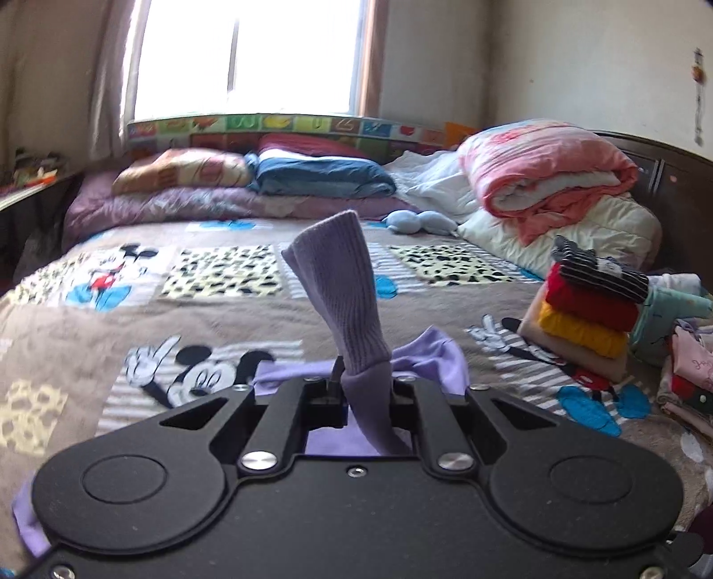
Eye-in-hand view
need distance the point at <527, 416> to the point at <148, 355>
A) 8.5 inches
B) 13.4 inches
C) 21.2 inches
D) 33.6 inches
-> C) 21.2 inches
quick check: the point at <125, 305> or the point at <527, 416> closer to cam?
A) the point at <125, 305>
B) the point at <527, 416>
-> B) the point at <527, 416>
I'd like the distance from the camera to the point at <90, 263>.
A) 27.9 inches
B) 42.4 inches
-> A) 27.9 inches
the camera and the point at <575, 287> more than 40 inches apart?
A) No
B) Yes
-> A) No
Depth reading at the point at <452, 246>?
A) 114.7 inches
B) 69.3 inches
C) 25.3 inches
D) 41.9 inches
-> D) 41.9 inches
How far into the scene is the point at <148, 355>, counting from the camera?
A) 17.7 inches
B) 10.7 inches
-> A) 17.7 inches
